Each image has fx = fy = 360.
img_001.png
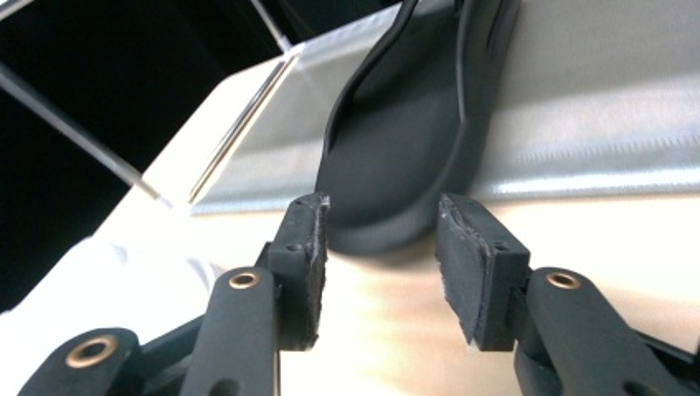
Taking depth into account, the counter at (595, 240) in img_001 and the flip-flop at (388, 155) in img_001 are 3.6 inches apart.
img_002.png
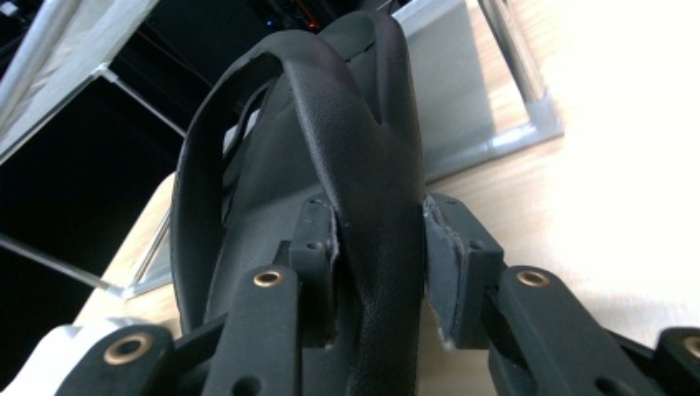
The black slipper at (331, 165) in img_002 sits 3.7 inches from the camera.
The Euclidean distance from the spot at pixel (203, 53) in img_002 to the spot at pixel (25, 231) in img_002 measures 36.5 inches.
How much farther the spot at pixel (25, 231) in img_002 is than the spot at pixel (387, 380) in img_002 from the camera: 38.4 inches.
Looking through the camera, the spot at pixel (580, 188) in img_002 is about 6.2 inches away.
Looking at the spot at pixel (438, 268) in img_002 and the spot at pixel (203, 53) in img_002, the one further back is the spot at pixel (203, 53) in img_002.
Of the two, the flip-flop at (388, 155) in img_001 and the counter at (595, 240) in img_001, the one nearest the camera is the counter.
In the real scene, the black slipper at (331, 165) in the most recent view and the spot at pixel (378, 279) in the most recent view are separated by 1.2 inches, point to point.
